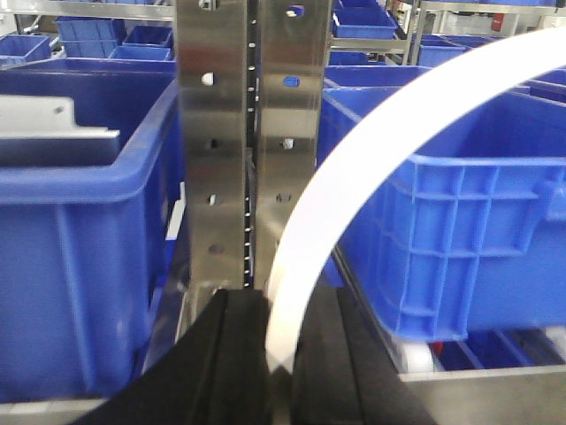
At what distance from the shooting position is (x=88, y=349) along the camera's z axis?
0.299m

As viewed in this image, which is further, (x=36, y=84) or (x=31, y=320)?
(x=36, y=84)

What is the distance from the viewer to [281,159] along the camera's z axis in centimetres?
35.0

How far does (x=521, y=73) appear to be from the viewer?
0.094 m

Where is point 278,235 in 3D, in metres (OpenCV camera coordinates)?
(0.005, 0.036, 0.387)

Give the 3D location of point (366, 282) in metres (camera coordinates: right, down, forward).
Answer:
(0.096, 0.089, 0.444)

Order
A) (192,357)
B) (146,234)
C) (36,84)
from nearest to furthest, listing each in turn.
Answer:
(192,357) → (146,234) → (36,84)

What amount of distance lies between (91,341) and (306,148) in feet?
0.689

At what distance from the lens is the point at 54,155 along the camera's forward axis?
1.006 ft

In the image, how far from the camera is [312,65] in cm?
31.7

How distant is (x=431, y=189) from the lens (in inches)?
13.31

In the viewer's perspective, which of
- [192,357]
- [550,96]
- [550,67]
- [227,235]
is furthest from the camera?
[550,96]

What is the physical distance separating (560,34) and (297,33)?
23.5cm

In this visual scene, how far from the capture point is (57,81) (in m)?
0.669

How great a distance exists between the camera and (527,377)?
31.8 cm

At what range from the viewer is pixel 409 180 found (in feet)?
1.125

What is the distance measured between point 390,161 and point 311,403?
0.048 meters

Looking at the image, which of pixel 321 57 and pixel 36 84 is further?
pixel 36 84

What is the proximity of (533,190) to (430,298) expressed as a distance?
0.391 ft

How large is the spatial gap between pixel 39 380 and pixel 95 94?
47.7 cm

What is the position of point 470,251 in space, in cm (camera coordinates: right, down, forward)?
(16.0, 4.6, 35.5)

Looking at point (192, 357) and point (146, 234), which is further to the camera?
point (146, 234)

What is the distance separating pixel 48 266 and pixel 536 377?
0.346 m
